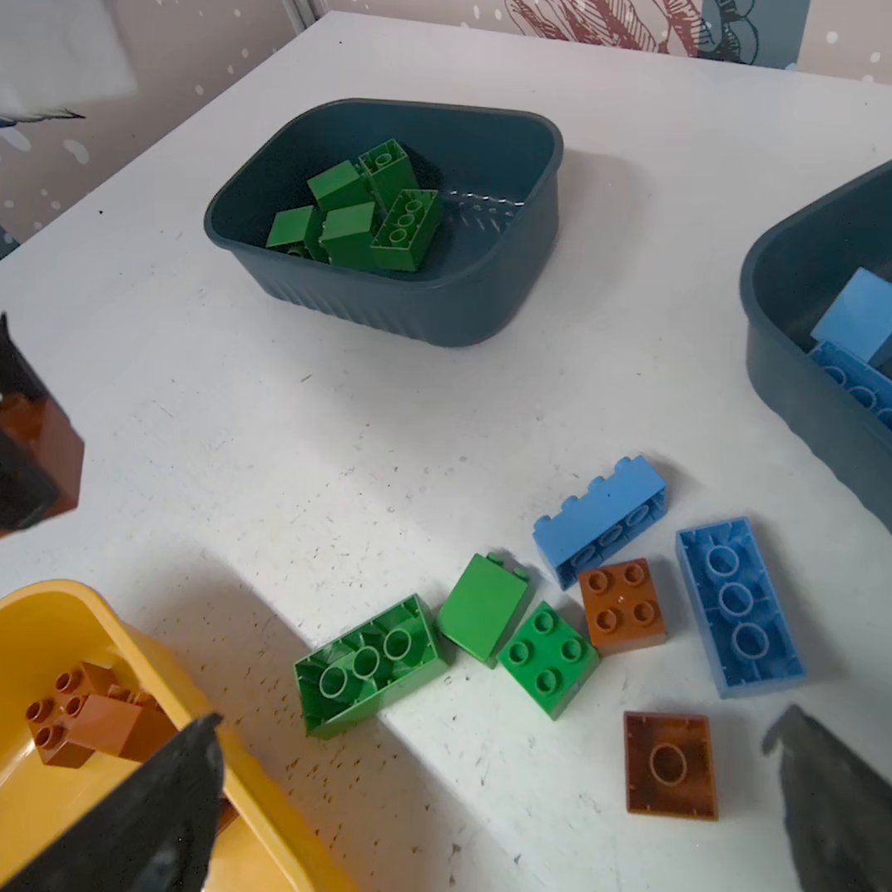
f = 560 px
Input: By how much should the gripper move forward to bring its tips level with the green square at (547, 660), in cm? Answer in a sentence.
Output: The forward offset of the green square at (547, 660) from the gripper's fingertips along the tool axis is 11.0 centimetres.
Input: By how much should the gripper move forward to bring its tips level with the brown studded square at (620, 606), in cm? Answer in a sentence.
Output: The forward offset of the brown studded square at (620, 606) from the gripper's fingertips along the tool axis is 12.3 centimetres.
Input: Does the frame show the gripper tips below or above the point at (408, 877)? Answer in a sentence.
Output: The gripper tips appear above the point at (408, 877) in the frame.
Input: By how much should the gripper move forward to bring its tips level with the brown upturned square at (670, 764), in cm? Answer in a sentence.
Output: The forward offset of the brown upturned square at (670, 764) from the gripper's fingertips along the tool axis is 7.2 centimetres.
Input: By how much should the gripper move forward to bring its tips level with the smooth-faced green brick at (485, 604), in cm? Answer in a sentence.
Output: The forward offset of the smooth-faced green brick at (485, 604) from the gripper's fingertips along the tool axis is 13.7 centimetres.
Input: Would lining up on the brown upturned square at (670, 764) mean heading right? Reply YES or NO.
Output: YES.
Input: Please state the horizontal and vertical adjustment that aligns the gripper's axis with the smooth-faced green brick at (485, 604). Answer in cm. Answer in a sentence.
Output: It's 0.6 centimetres to the left and 10.1 centimetres down in the gripper's frame.
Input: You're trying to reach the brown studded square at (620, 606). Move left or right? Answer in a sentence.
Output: Relative to my fingers, the brown studded square at (620, 606) is on my right.
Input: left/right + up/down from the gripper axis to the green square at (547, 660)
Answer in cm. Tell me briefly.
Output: It's 2.1 centimetres to the right and 10.5 centimetres down.
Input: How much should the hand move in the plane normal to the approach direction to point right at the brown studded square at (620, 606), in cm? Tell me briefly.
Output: Shift 5.4 centimetres to the right and 9.0 centimetres down.
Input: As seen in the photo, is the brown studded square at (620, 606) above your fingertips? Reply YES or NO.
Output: YES.
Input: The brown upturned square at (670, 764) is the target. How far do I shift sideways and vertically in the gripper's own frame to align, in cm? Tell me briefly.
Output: You'd move 6.5 centimetres to the right and 11.5 centimetres down.
